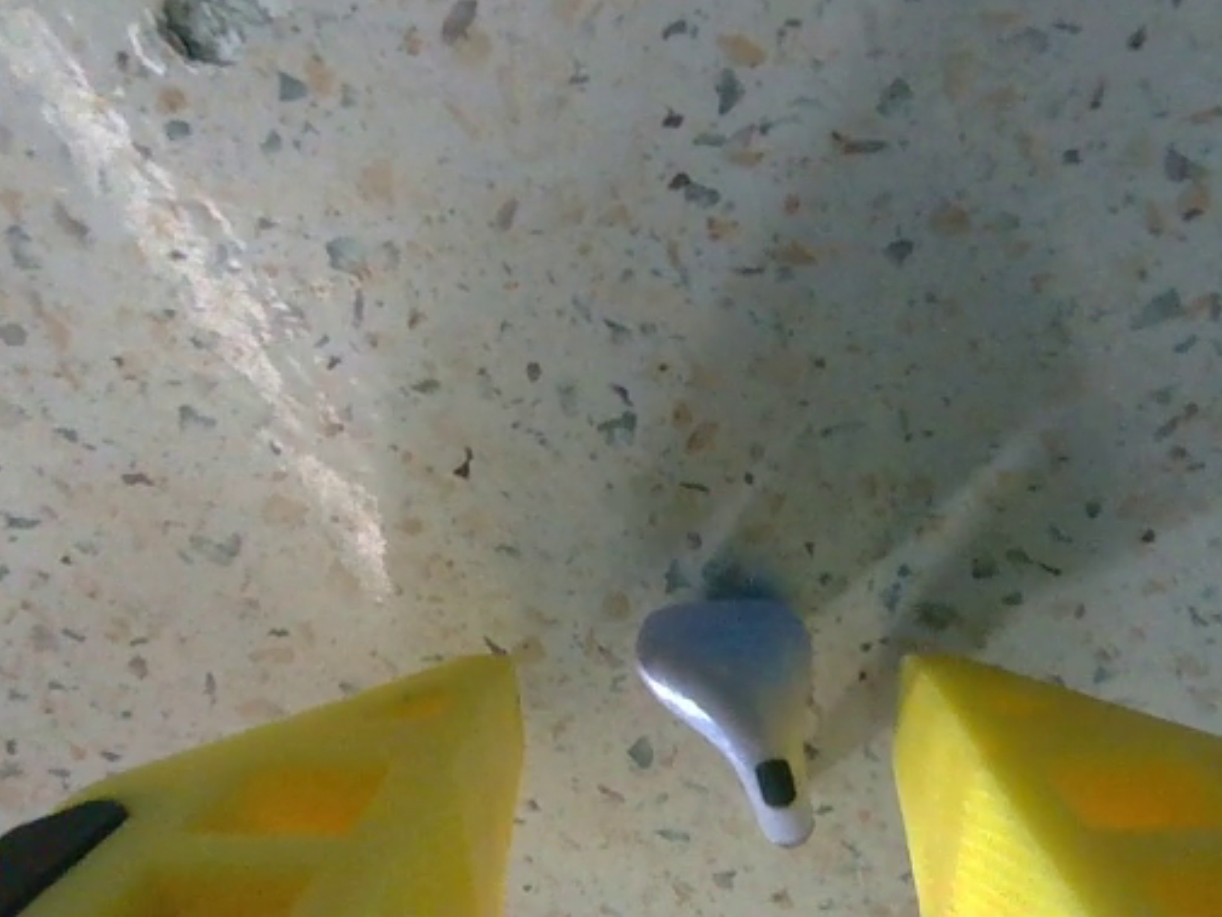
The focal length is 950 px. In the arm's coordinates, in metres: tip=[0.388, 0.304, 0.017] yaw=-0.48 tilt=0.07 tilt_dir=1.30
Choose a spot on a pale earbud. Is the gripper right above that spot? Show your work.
Pale earbud: pixel (727, 671)
Spot straight below the gripper: (705, 697)
Offset right in the image: about 0.002 m
Offset up in the image: about 0.009 m
Image right, in the arm's axes = (cos(yaw), sin(yaw)) = (cos(-0.48), sin(-0.48)) = (0.887, -0.462)
Image up, in the arm's axes = (-sin(yaw), cos(yaw)) = (0.462, 0.887)
Move = offset right * image right + offset up * image up = 0.002 * (0.887, -0.462) + 0.009 * (0.462, 0.887) = (0.006, 0.007) m
Goal = tip + move = (0.388, 0.304) + (0.006, 0.007) = (0.394, 0.311) m
Length of the move = sqrt(0.006^2 + 0.007^2) = 0.009 m
Lined up (within 0.02 m)? 0.009 < 0.02, so yes
